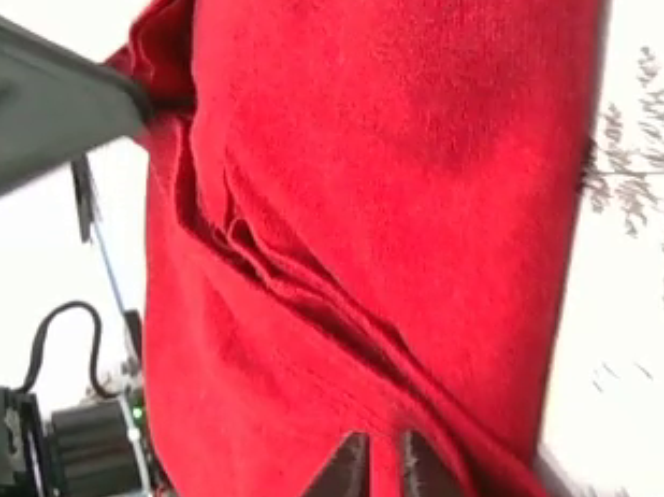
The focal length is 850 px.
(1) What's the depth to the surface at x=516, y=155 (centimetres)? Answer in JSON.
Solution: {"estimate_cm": 11.3}
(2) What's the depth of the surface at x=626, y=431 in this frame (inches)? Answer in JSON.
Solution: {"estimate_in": 4.1}
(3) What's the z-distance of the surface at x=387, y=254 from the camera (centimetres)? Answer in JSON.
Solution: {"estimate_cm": 13.9}
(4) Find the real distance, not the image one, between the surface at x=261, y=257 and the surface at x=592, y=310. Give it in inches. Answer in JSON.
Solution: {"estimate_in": 3.3}
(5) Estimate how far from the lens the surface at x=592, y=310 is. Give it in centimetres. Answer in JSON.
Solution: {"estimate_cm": 10.8}
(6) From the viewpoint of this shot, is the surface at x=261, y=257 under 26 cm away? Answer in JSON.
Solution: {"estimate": true}
